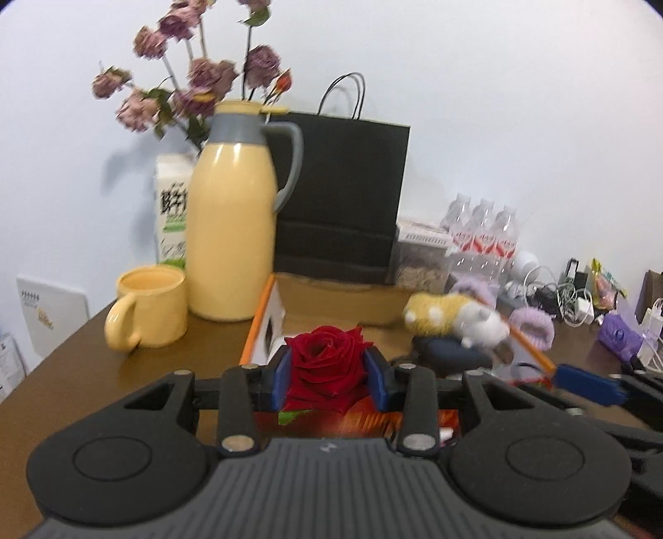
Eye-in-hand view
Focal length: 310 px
Q1. In terms of depth, which comes first from the camera: the spot at pixel (x=457, y=181) or the spot at pixel (x=508, y=420)?
A1. spot at pixel (x=508, y=420)

Q2. In terms of depth, which comes first from the camera: the spot at pixel (x=158, y=130) or the spot at pixel (x=168, y=350)?
A2. spot at pixel (x=168, y=350)

Q3. In terms of depth, which comes first from the camera: the spot at pixel (x=341, y=202) or the spot at pixel (x=295, y=325)?
A3. spot at pixel (x=295, y=325)

